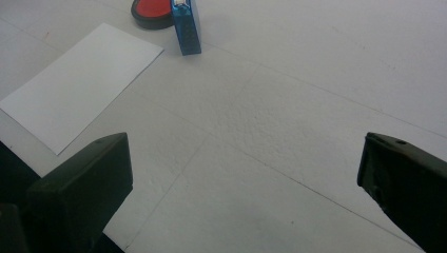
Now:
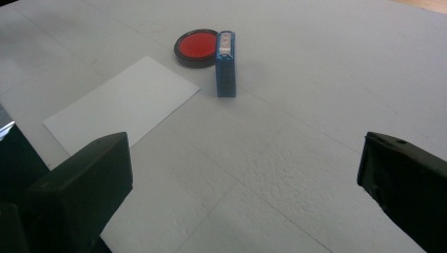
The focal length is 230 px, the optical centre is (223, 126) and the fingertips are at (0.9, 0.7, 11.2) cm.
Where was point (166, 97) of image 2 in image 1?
[128, 62]
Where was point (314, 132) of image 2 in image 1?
[284, 77]
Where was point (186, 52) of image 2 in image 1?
[143, 12]
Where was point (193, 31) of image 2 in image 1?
out of view
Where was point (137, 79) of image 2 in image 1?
[96, 48]
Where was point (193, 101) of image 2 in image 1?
[157, 63]
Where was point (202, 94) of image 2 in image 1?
[167, 54]
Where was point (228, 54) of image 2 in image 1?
[184, 3]
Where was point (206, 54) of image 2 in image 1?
[165, 12]
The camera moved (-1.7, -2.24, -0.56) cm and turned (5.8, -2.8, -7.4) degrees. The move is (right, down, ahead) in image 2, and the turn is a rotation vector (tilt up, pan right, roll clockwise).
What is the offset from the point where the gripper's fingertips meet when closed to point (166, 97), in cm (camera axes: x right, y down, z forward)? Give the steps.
Match in image 1: (128, 62)
Lens distortion: small
Without the rotation = (128, 62) rotated by (-5.8, 2.8, 7.4) degrees = (150, 77)
Disparity in y = 77 - 97 = -20 px
Pixels from centre = 77 - 126 = -49 px
Depth = (focal length * move down - pixels from centre * move ahead) / disparity = (230 * (-2.24) - (-49) * (-0.56)) / (-20) = (-515.2 - 27.44) / (-20) = -542.64 / (-20) = 27.1 cm
Right of the camera = (x - centre x) * depth / focal length = (166 - 223) * 27.1 / 230 = -6.7 cm
Down from the camera = (y - centre y) * depth / focal length = (97 - 126) * 27.1 / 230 = -3.4 cm
Offset = (right, down, depth) - fingertips = (-6.7, -3.4, 27.1) - (0.9, 0.7, 11.2) = (-7.6, -4.1, 15.9) cm
Is that point where the fingertips would close? no
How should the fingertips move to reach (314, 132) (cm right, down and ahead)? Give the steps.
Match in image 1: (284, 77)
Lens distortion: small
Without the rotation = (284, 77) rotated by (-5.8, 2.8, 7.4) degrees = (300, 109)
Disparity in y = 109 - 132 = -23 px
Pixels from centre = 109 - 126 = -17 px
Depth = (focal length * move down - pixels from centre * move ahead) / disparity = (230 * (-2.24) - (-17) * (-0.56)) / (-23) = (-515.2 - 9.52) / (-23) = -524.72 / (-23) = 22.8 cm
Right of the camera = (x - centre x) * depth / focal length = (314 - 223) * 22.8 / 230 = 9.0 cm
Down from the camera = (y - centre y) * depth / focal length = (132 - 126) * 22.8 / 230 = 0.6 cm
Offset = (right, down, depth) - fingertips = (9.0, 0.6, 22.8) - (0.9, 0.7, 11.2) = (8.1, -0.1, 11.6) cm
Is that point where the fingertips would close? no
